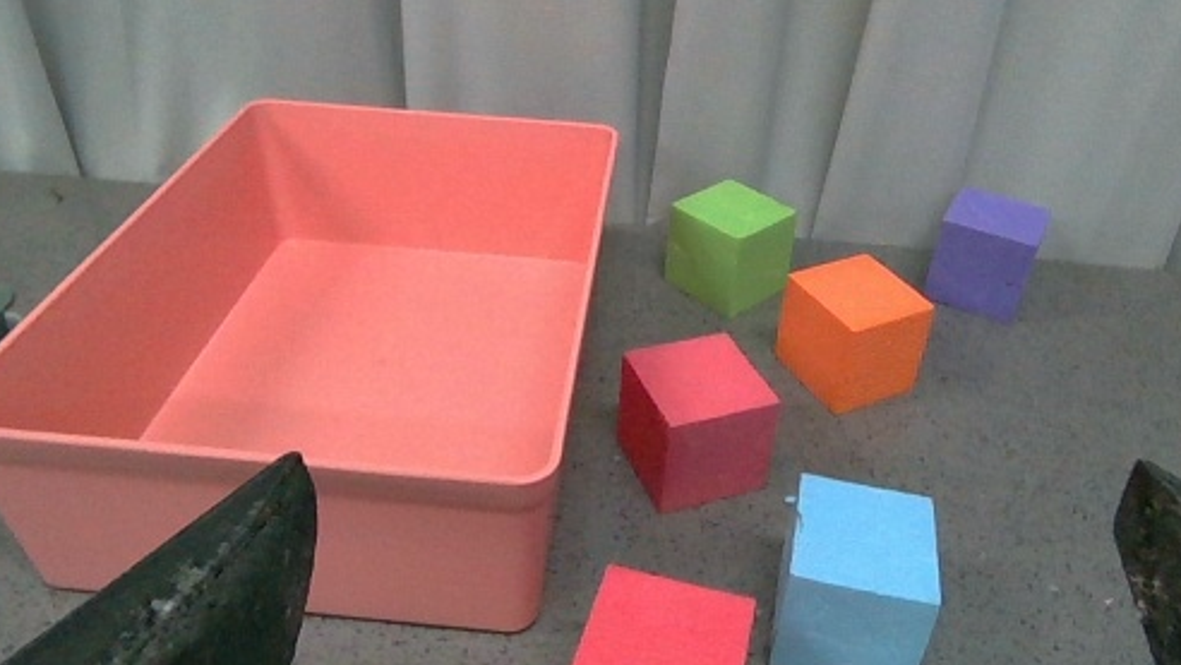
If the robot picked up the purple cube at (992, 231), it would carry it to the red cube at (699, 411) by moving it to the left in the frame.
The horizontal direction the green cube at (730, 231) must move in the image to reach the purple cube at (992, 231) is right.
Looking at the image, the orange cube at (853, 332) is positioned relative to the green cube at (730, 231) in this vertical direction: down.
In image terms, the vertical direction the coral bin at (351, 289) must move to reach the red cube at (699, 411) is down.
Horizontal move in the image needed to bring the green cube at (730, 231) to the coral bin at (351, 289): left.
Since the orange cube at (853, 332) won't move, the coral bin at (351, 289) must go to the right in the image to meet it.
